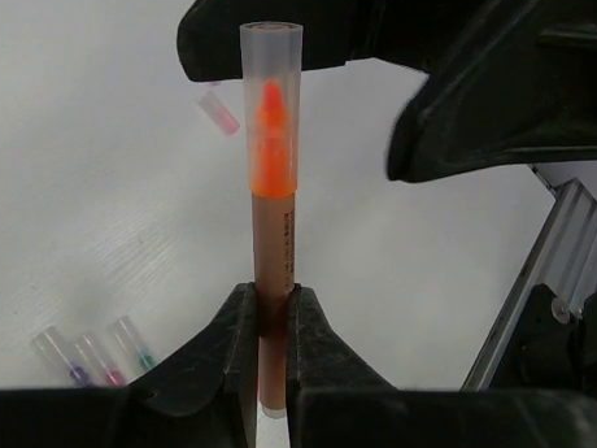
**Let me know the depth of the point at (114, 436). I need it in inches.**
1.5 in

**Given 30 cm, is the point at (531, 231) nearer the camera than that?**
no

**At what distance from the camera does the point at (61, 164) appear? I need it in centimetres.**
35.7 cm

